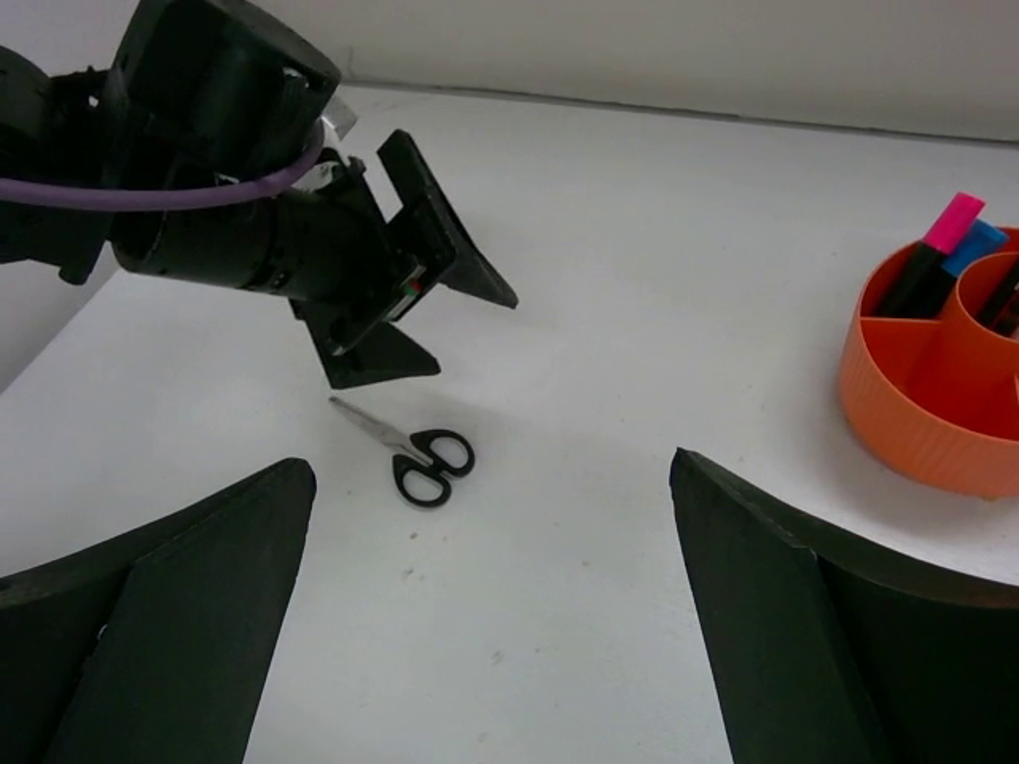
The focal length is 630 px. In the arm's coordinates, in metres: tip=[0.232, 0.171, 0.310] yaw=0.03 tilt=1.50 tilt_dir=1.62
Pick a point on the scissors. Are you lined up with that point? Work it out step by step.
Scissors: at (398, 448)
Going straight down, the gripper lands at: (625, 692)
Offset right in the image ≈ -0.160 m
Offset up in the image ≈ 0.187 m
Image right, in the arm's axes = (cos(yaw), sin(yaw)) = (cos(0.03), sin(0.03)) = (1.000, 0.030)
Image up, in the arm's axes = (-sin(yaw), cos(yaw)) = (-0.030, 1.000)
Move = offset right * image right + offset up * image up = -0.160 * (1.000, 0.030) + 0.187 * (-0.030, 1.000) = (-0.166, 0.182) m
Goal = tip + move = (0.232, 0.171) + (-0.166, 0.182) = (0.066, 0.353) m
Distance to move = sqrt((-0.166)^2 + 0.182^2) = 0.246 m
Lined up (within 0.02 m)? 0.246 >= 0.02, so no
